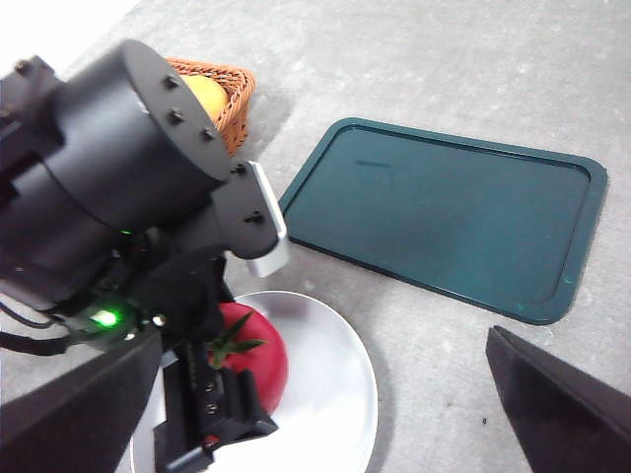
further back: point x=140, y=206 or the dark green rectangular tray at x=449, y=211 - The dark green rectangular tray at x=449, y=211.
